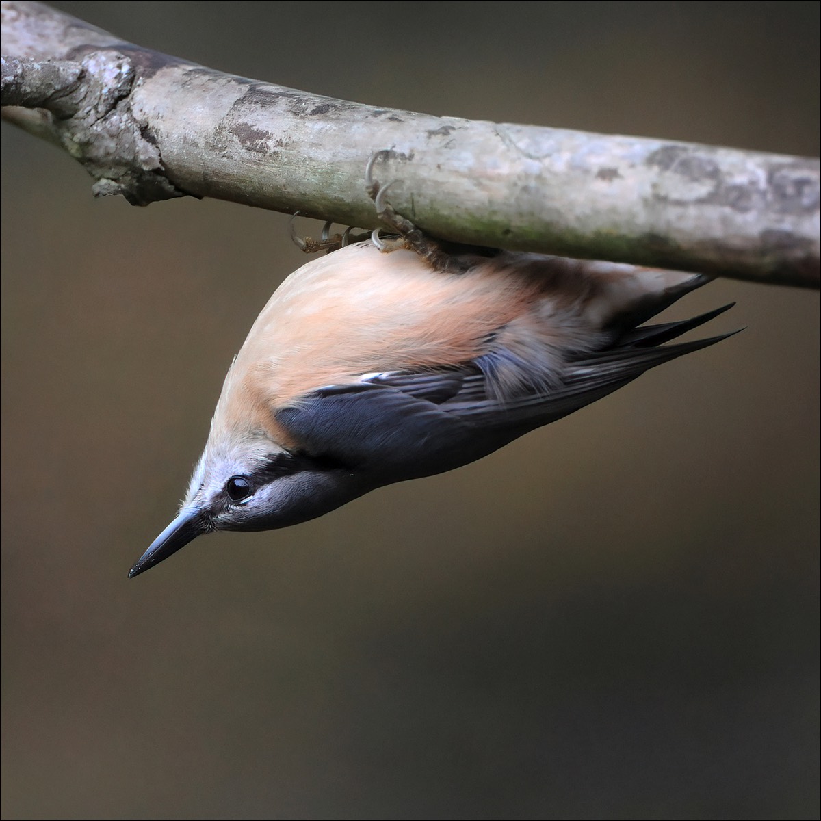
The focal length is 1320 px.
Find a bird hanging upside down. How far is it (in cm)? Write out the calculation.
Position in the image: (411, 373)
Endpoints: (128, 574), (707, 278)
Apparent size = sqrt((707 - 128)^2 + (574 - 278)^2) = 650 px
True size ≈ 12.8 cm
Depth = focal length * true size / apparent size = 1320 * 12.8 / 650 = 26.0 cm
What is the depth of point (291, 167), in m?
0.25
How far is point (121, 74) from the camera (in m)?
0.27
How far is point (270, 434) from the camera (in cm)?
27.4
